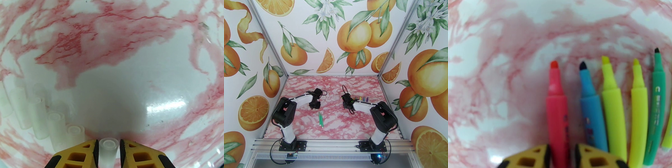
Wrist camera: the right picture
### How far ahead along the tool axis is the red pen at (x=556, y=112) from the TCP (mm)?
11

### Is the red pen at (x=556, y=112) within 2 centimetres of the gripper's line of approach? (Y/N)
N

